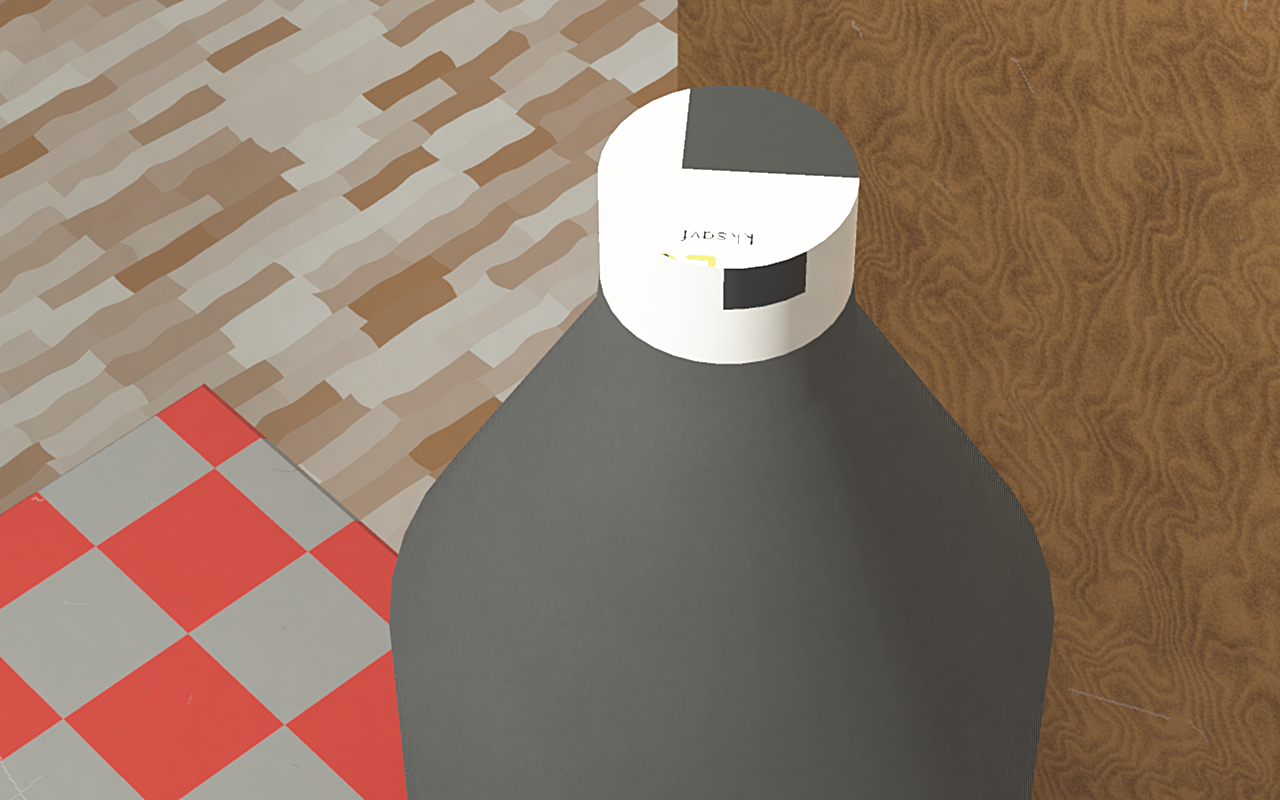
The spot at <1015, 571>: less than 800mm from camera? Yep.
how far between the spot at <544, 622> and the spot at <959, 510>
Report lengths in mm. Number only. 54
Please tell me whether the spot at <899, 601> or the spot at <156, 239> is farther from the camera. spot at <156, 239>
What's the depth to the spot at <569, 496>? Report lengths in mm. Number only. 404
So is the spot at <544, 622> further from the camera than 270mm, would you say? Yep.
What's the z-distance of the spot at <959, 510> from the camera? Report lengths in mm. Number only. 418
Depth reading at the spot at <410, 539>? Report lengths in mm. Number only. 444
